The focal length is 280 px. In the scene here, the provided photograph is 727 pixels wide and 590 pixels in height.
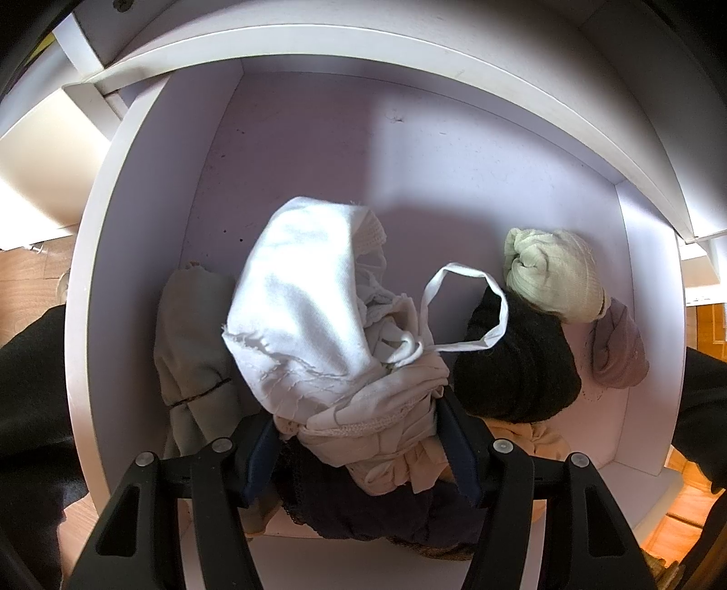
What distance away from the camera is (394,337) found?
0.339 ft

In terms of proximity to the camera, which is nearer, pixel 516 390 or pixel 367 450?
pixel 367 450

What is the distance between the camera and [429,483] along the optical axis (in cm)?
10.3

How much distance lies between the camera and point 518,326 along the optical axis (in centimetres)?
14.0

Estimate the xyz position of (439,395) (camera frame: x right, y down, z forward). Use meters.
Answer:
(0.030, 0.032, 0.103)

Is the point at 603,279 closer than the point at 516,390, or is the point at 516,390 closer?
the point at 516,390

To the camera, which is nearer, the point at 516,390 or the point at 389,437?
the point at 389,437

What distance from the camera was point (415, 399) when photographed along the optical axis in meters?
0.10

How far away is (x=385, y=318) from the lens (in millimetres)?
107

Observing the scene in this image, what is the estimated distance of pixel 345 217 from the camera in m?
0.09

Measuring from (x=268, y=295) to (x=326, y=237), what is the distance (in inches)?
1.10

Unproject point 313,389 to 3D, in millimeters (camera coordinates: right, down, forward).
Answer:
(-16, 26, 91)

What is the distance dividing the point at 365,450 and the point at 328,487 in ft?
0.11

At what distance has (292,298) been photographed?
9.2 cm

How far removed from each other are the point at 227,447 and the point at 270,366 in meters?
0.03

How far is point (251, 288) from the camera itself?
0.307 ft

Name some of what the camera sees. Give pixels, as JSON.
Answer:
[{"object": "pale green rolled sock", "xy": [549, 277]}, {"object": "white drawer", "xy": [136, 191]}, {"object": "grey cloth", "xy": [191, 345]}]

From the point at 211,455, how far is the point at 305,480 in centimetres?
5.4
